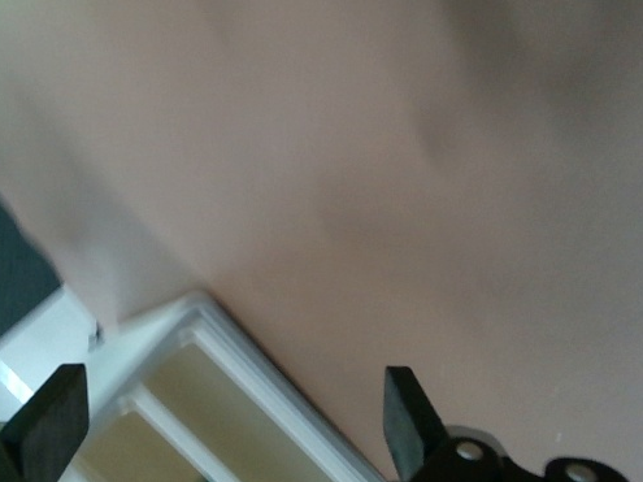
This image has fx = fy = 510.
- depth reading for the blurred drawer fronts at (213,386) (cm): 41
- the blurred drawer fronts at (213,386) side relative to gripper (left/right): left
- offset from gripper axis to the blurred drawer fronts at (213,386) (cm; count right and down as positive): [-3, 11]
